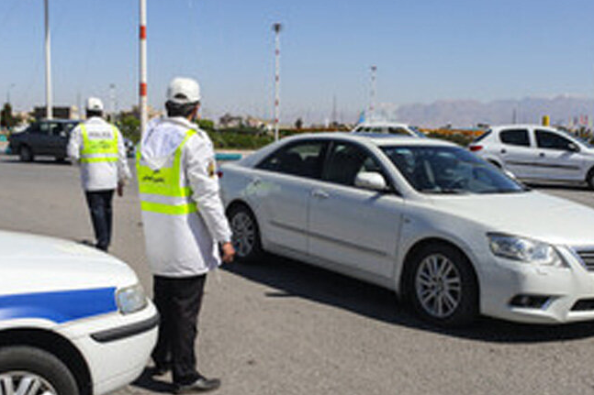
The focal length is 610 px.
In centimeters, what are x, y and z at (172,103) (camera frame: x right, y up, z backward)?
(-70, 53, -341)

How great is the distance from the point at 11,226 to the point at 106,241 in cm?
259

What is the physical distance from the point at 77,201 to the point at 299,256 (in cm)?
690

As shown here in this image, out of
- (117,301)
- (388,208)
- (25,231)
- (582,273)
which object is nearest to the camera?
(117,301)

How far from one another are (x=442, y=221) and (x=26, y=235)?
2.90 m

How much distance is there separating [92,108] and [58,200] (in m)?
5.44

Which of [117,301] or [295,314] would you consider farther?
[295,314]

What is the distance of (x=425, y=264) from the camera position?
15.6 feet

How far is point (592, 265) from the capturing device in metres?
4.32

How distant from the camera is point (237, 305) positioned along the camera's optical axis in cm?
518

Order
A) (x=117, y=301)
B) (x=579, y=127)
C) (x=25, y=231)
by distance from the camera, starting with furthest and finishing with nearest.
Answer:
(x=579, y=127), (x=25, y=231), (x=117, y=301)

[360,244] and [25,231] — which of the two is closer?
[360,244]

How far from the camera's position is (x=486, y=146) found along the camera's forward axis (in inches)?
602

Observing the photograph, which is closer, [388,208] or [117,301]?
[117,301]

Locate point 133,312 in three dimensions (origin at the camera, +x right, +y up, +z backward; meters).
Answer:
(-0.79, -0.55, -2.95)

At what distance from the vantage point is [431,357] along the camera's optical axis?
4.10 meters

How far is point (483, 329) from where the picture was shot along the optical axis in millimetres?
4710

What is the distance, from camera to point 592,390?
12.1ft

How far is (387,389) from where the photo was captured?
11.8 feet

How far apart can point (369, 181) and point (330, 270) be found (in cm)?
120

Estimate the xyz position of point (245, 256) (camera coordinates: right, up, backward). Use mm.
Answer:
(-544, -622, -6494)

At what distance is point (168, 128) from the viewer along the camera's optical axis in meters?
3.40

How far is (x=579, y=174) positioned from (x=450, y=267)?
11.7 m
